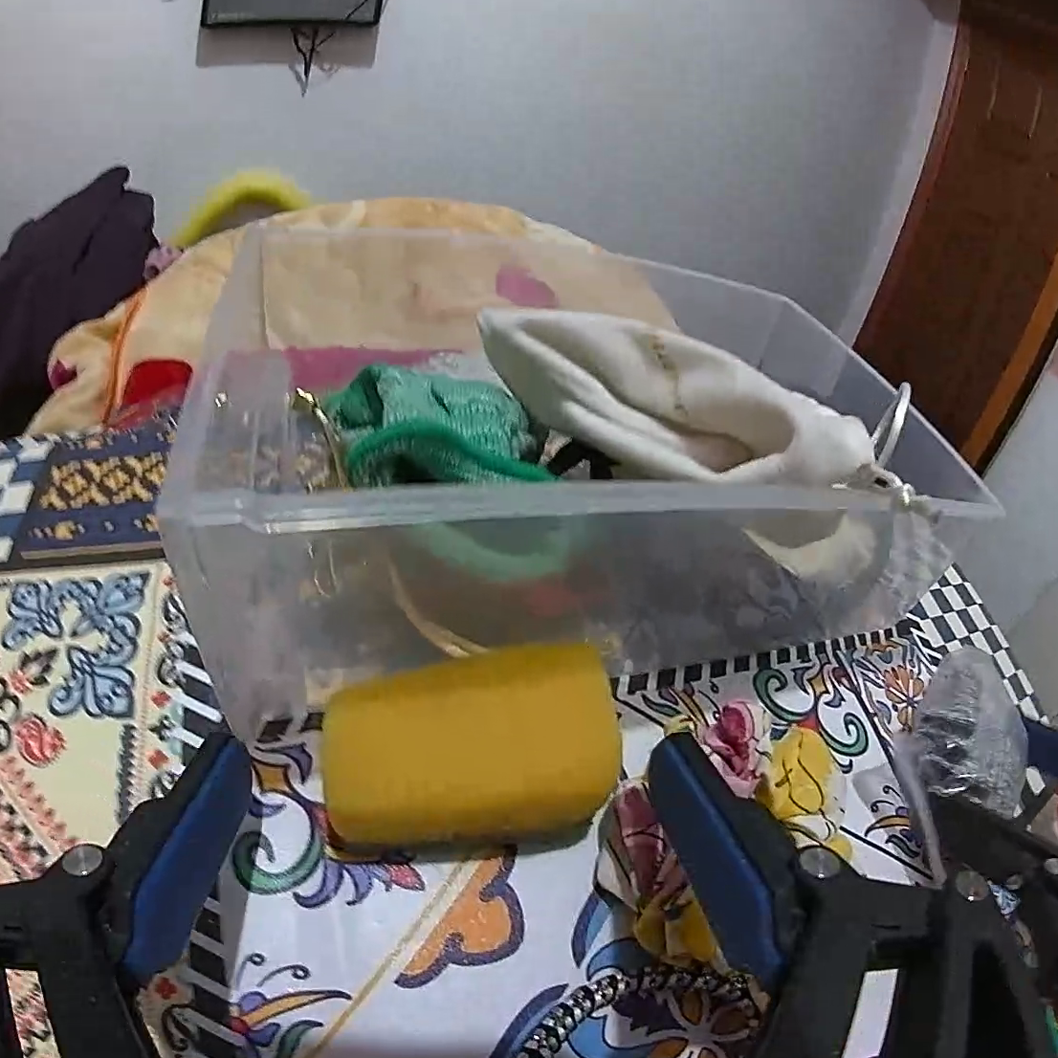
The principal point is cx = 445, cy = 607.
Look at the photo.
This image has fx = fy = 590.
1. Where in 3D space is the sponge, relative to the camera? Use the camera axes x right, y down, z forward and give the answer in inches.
[0.4, 1.2, 4.4]
